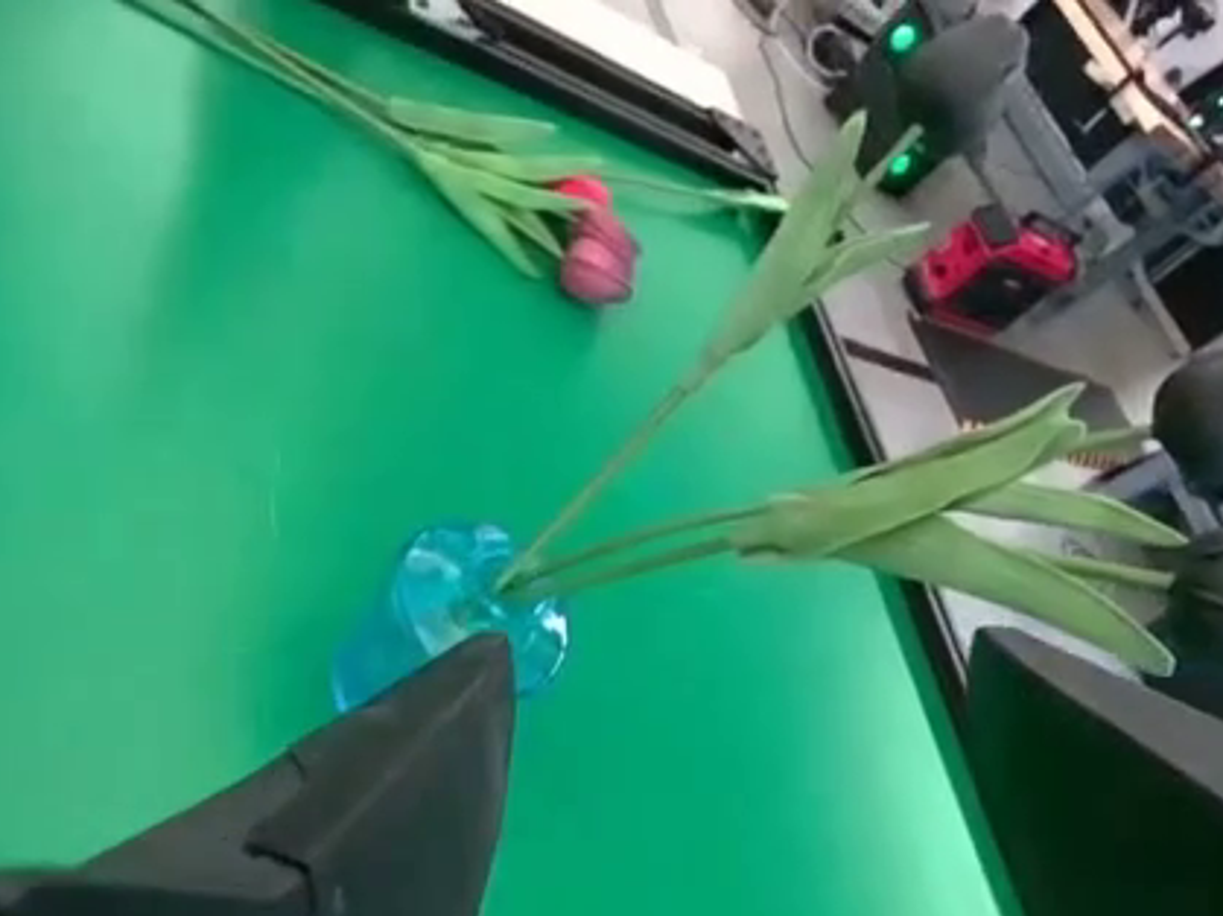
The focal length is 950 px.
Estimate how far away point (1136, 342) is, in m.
4.46
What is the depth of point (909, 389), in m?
2.79
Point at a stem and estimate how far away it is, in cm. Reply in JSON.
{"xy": [561, 587], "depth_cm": 31.5}
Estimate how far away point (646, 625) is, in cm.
48.7
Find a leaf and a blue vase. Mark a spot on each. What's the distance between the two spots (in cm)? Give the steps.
Leaf: at (1028, 500), depth ≈ 23.6 cm
Blue vase: at (436, 608), depth ≈ 31.4 cm
Difference in the image plane ≈ 16.9 cm
Depth difference = 31.4 − 23.6 = 7.8 cm
Total distance = √(difference in the image plane² + depth difference²) = √(16.9² + 7.8²) = 18.6 cm
